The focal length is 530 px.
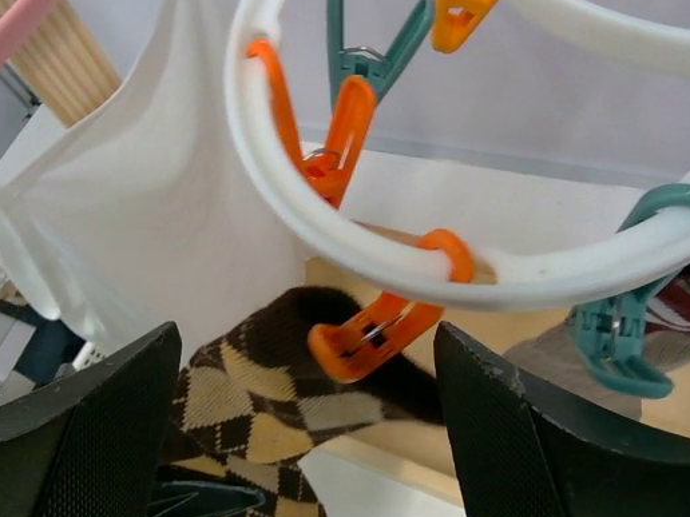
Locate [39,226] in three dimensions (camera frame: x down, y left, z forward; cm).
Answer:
(-1.6, 15.1, 25.1)

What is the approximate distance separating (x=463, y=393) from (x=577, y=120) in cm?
55.1

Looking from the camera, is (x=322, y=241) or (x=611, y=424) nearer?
(x=611, y=424)

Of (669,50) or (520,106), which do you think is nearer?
(669,50)

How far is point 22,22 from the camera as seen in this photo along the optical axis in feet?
0.744

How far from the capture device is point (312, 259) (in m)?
0.625

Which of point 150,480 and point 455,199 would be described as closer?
point 150,480

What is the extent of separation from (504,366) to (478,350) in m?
0.011

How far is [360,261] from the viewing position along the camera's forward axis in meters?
0.116

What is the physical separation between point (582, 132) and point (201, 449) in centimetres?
54.1

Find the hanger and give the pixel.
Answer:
(534, 277)

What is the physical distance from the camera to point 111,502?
9.7 centimetres

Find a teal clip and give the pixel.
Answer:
[619, 337]

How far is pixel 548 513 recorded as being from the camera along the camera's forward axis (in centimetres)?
8.0

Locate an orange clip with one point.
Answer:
[369,331]

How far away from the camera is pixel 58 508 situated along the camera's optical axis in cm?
7.6

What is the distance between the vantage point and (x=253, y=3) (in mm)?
128

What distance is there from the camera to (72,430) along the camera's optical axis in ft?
0.264

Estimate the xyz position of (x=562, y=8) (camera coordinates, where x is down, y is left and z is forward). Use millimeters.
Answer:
(-52, -45, 110)
